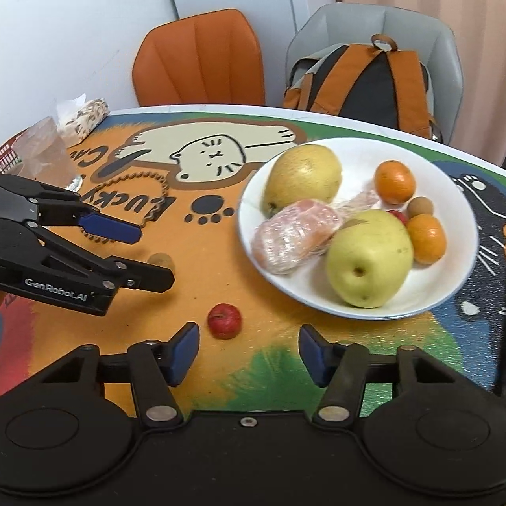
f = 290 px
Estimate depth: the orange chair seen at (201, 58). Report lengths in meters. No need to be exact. around 0.88 meters
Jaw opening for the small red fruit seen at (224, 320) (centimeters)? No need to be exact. around 3 centimeters
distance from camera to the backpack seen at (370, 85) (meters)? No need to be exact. around 0.51 meters
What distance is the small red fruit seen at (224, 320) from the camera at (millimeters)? around 208 millimeters
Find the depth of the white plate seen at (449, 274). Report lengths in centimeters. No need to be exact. around 18 centimeters
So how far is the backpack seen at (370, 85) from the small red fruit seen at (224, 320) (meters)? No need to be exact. around 0.59 meters
